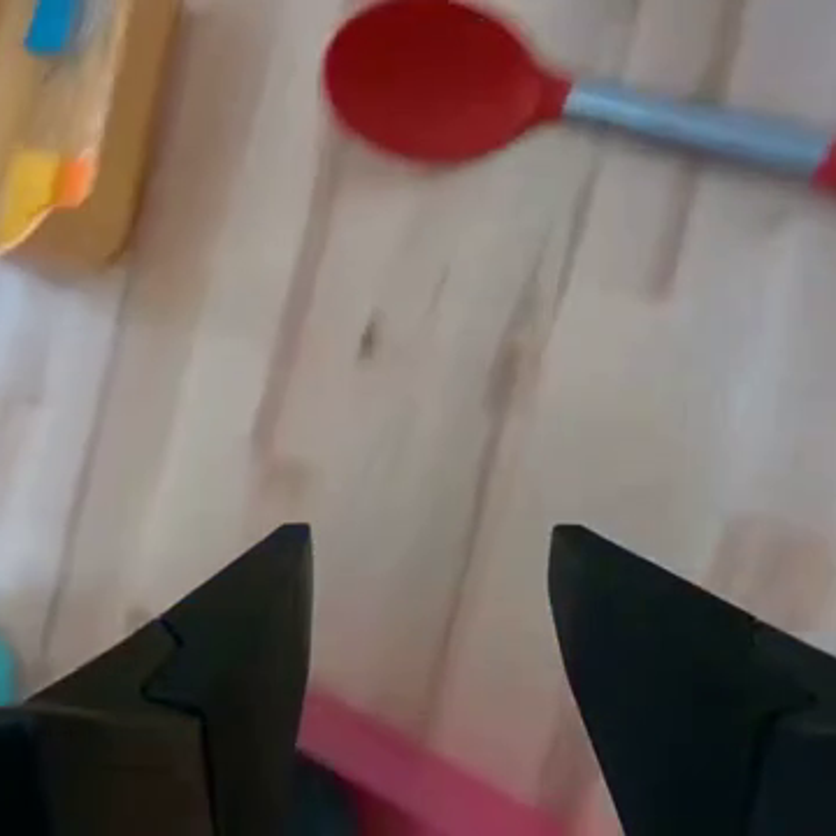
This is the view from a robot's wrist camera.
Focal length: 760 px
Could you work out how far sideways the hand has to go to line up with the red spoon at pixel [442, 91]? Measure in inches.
0.9 inches right

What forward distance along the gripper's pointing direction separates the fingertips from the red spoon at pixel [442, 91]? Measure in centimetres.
~26.6 centimetres

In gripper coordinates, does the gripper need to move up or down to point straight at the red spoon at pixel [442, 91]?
up

